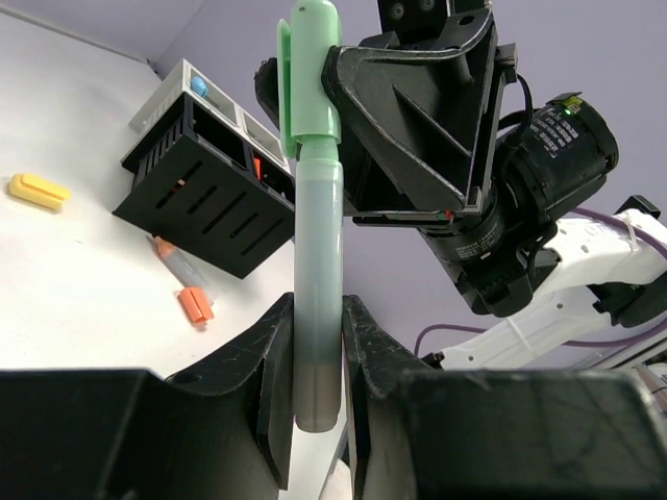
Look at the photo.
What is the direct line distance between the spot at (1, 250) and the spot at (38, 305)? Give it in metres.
I get 0.054m.
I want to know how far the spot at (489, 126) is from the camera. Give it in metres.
The depth is 0.189m.
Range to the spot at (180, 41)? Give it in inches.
Its depth is about 32.7in.
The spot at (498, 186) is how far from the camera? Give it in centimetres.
It's roughly 25.5cm from the lens.
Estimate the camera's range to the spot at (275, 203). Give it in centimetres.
About 49.2cm.
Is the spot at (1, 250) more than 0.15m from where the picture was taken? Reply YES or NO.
YES
